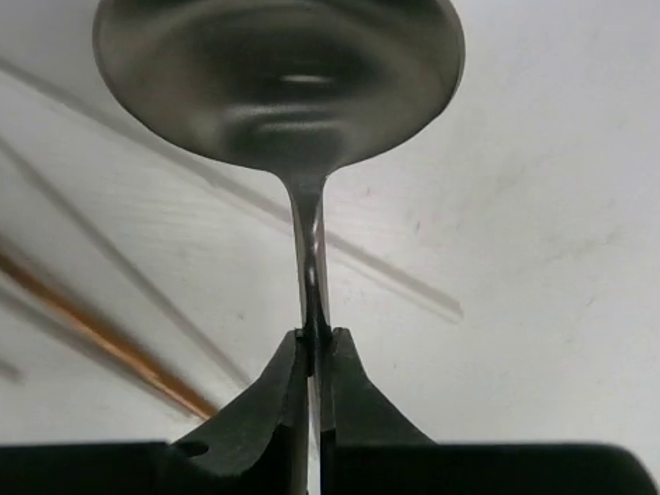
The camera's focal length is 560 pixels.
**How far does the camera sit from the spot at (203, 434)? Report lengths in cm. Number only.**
8.0

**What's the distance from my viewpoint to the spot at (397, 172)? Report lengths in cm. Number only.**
21.2

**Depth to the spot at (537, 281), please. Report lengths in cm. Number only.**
25.5

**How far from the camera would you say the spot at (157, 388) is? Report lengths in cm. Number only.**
23.8

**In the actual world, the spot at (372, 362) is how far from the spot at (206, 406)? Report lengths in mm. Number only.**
79

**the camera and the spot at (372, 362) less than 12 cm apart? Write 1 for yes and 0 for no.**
0

